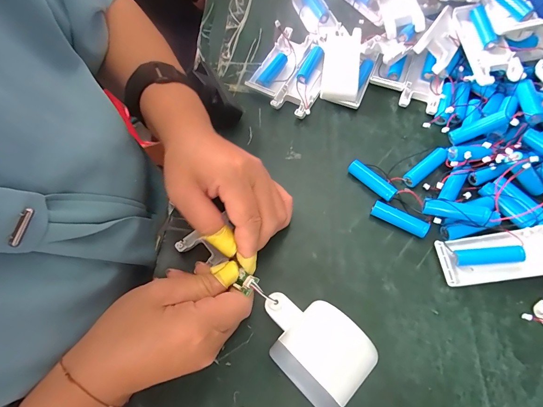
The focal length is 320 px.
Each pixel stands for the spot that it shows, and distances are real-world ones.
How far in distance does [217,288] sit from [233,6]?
14.88 inches

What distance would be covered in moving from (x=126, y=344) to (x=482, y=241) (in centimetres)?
29.3

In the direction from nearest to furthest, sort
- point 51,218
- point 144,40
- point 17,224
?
point 17,224 → point 51,218 → point 144,40

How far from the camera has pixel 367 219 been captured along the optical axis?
0.300 meters

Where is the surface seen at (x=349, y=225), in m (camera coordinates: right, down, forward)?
(0.074, 0.021, 0.296)

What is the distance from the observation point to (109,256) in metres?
0.256

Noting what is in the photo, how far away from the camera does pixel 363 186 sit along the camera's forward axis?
312 millimetres

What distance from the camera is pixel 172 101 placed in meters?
0.274

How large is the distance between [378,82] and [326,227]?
0.599 ft

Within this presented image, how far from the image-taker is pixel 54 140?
0.712ft

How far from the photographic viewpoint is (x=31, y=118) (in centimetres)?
20.6

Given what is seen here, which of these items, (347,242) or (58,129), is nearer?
(58,129)

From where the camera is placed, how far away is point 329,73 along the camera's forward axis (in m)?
0.351

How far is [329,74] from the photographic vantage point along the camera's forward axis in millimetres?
350

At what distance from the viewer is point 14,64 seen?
0.680 ft

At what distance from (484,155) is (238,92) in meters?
0.261

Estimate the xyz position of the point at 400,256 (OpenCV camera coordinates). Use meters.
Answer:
(0.117, 0.047, 0.283)

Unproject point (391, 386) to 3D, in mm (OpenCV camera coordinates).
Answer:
(92, 140, 239)

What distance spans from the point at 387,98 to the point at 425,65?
0.171 feet

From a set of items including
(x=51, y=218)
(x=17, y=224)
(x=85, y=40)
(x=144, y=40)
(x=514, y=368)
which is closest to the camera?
(x=17, y=224)

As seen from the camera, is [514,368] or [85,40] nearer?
[514,368]

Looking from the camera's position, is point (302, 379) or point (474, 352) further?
point (474, 352)

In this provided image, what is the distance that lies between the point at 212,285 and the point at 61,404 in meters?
0.112
